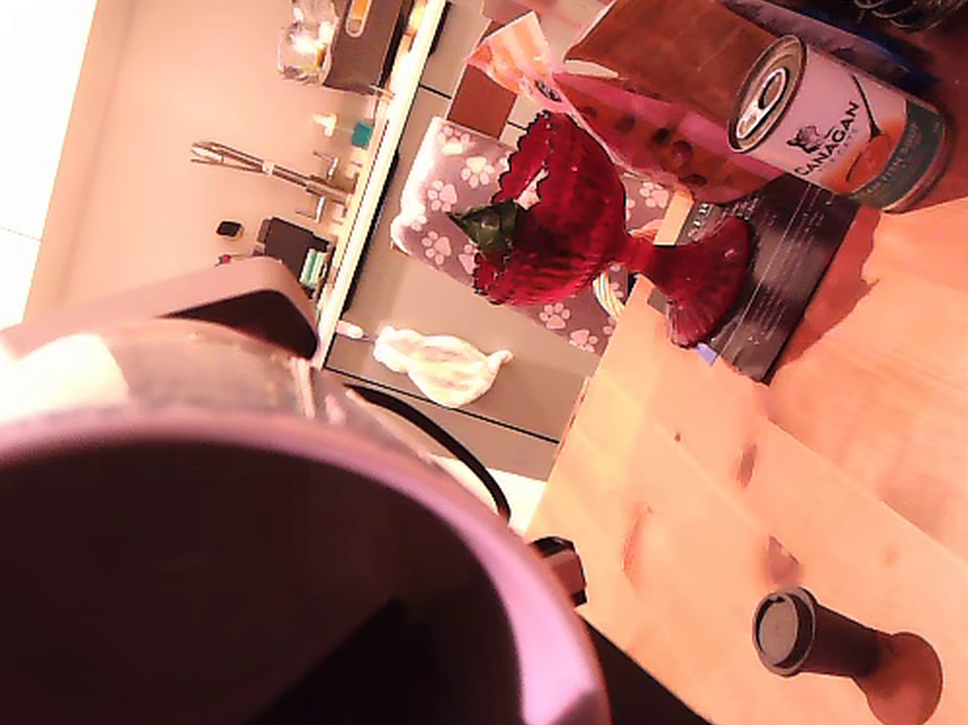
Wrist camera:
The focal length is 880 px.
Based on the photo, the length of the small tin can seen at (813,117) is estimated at 9.9 cm.
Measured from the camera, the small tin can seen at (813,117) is 39.7 cm away.
